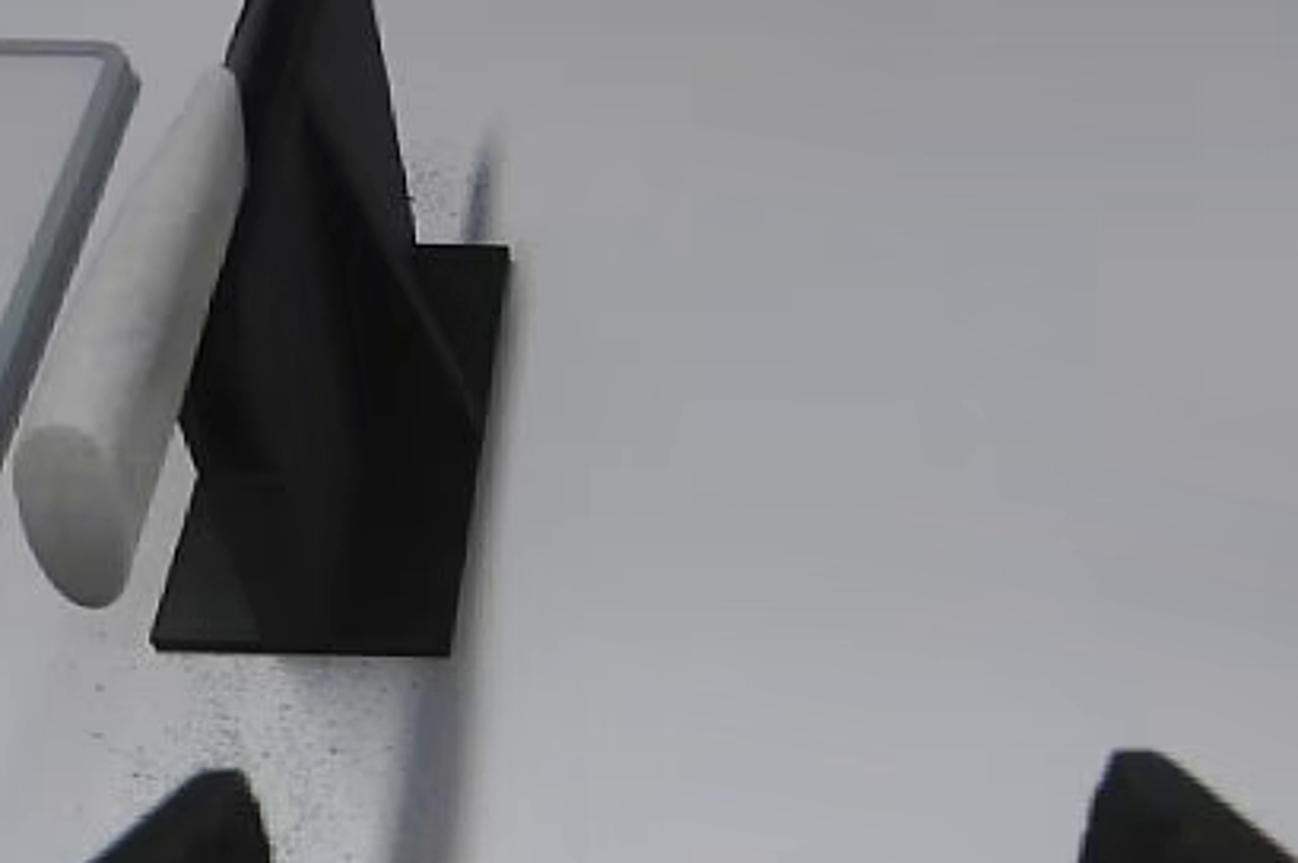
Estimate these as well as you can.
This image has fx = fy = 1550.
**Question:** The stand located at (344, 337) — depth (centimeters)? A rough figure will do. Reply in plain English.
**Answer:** In camera coordinates, the stand located at (344, 337) has a depth of 41 cm.

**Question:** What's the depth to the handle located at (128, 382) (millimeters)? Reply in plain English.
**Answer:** The handle located at (128, 382) has a depth from the camera of 271 mm.

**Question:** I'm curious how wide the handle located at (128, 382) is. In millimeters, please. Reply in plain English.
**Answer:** Measured across, the handle located at (128, 382) comes to 24 mm.

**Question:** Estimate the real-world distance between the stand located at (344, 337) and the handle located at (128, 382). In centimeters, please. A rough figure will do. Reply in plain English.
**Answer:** The Euclidean distance from the stand located at (344, 337) to the handle located at (128, 382) measures 14 cm.

